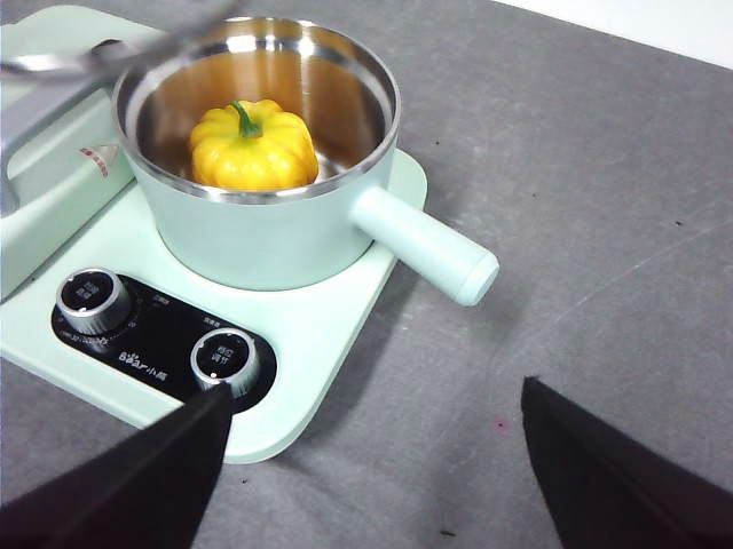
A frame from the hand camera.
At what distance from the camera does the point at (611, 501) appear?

Depth: 3.3 in.

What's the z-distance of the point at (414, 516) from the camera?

Roughly 11.9 in from the viewpoint.

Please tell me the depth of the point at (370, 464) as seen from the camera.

Close to 12.5 in.

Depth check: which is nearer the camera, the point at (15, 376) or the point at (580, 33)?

Closer: the point at (15, 376)

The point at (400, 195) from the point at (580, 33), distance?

It comes to 16.5 in.

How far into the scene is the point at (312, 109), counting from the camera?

That's 14.1 in.

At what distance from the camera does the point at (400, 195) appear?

It's roughly 14.8 in from the lens.

